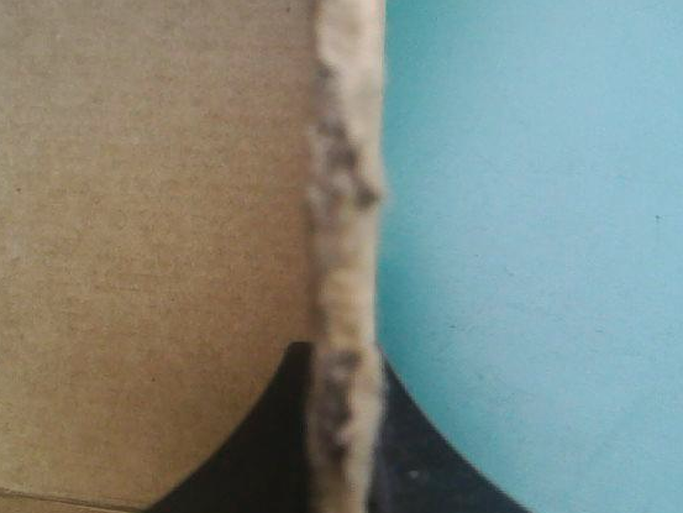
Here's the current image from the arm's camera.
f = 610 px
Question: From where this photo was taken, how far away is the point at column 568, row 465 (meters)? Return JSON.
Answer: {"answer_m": 0.303}

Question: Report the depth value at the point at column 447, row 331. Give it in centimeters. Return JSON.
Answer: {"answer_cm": 32.6}

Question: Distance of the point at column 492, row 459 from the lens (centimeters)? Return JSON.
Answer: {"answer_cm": 30.9}

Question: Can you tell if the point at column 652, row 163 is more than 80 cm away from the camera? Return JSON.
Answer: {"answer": false}

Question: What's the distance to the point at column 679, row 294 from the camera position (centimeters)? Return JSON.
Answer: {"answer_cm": 31.3}

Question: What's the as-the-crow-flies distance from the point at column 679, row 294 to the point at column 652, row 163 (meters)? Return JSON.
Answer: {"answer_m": 0.071}

